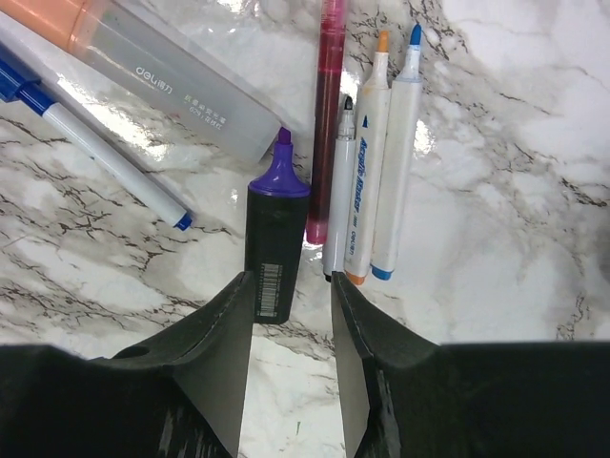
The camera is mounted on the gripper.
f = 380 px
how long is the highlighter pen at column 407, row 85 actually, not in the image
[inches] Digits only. 4.3
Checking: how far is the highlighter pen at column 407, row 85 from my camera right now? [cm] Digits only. 14.7
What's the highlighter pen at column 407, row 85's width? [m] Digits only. 0.012
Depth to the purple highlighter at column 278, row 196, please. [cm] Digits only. 15.8
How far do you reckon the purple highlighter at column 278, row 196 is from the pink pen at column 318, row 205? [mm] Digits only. 20
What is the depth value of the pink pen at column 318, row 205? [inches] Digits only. 6.6
